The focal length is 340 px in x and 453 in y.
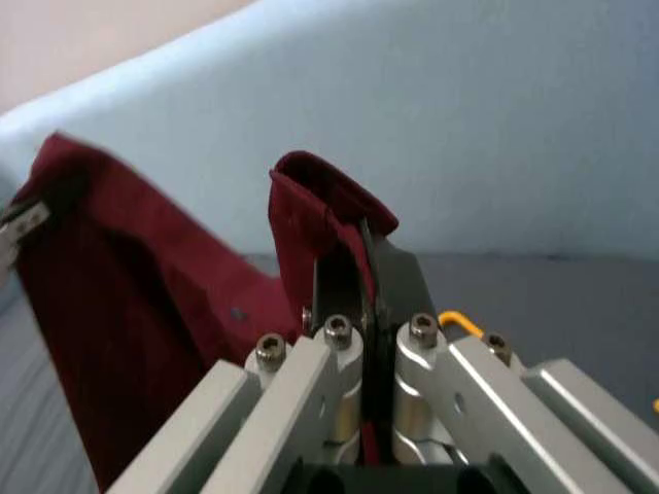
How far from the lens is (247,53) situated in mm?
543

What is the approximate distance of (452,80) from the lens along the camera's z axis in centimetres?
44.8

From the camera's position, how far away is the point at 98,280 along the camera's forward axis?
29.6cm

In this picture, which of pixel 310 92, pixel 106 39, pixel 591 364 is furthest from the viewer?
pixel 106 39

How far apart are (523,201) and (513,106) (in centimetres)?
11.6

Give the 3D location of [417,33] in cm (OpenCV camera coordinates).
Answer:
(12.0, -21.2, 43.4)

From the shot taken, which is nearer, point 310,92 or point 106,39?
point 310,92

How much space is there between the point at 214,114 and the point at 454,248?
1.560 feet

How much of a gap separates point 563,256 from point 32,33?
4.077 feet

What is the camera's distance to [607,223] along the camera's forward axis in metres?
0.47

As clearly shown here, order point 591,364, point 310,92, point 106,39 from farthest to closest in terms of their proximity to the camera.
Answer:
point 106,39
point 310,92
point 591,364

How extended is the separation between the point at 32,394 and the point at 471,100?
0.96 m

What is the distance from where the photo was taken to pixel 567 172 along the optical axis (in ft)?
1.49

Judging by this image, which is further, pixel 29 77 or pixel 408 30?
pixel 29 77

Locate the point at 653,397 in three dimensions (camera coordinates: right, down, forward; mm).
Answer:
(349, 118, 352)

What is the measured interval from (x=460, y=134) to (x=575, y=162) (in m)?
0.15

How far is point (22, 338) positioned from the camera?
0.88 m

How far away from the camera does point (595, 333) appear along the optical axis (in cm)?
40.9

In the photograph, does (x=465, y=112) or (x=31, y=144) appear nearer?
(x=465, y=112)

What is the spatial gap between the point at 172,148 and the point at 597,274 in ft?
2.56

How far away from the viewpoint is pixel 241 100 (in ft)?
1.94

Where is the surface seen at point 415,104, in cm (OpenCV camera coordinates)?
(13.0, -15.7, 48.1)

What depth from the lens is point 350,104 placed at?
1.704 feet
